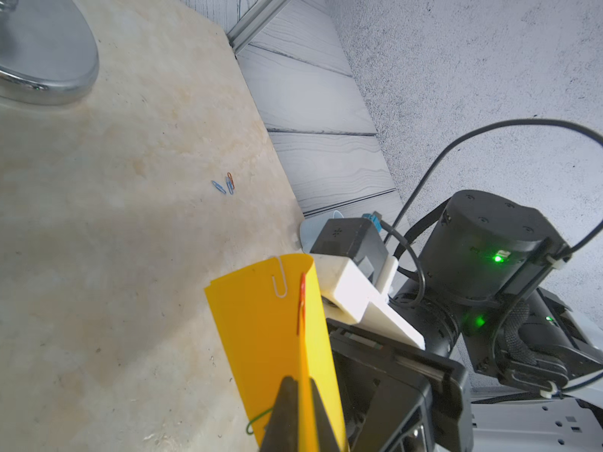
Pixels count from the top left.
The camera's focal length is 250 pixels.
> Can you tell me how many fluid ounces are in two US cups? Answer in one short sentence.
Two US cups hold 16 US fluid ounces.
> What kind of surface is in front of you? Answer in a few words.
A beige, stone-look tabletop
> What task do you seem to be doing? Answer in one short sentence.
I seem to be handling a yellow card that has paper clips attached to it.
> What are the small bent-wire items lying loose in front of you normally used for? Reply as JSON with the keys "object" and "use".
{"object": "paper clips", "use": "holding sheets of paper together"}
> Where along the depth axis is the worktop at (76,234), counting from the camera? In centimetres, please. Roughly is fine.
20 cm.
